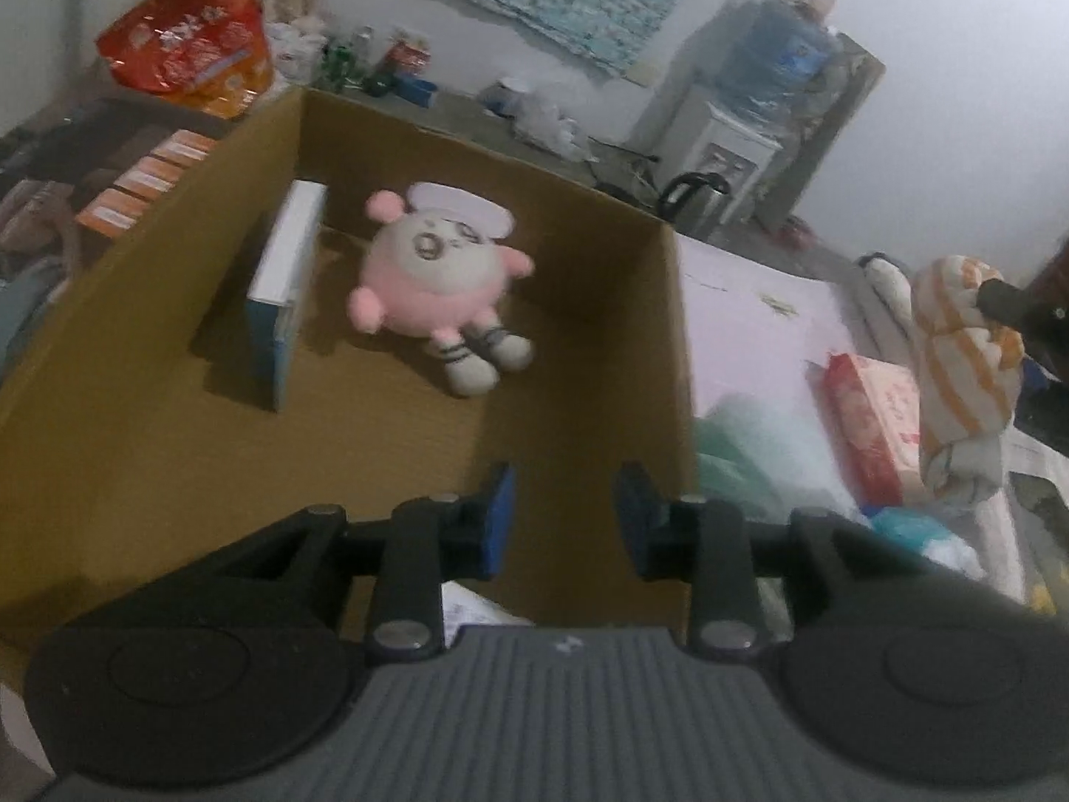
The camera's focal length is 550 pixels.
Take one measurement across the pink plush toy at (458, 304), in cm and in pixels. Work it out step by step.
True size ≈ 12.4 cm
Edge pixels: (369, 251), (532, 348)
Size in pixels = √((532 - 369)² + (348 - 251)²) = 190 px
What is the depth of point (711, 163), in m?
1.585
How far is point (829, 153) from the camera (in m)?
1.721
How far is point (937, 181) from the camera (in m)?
1.767
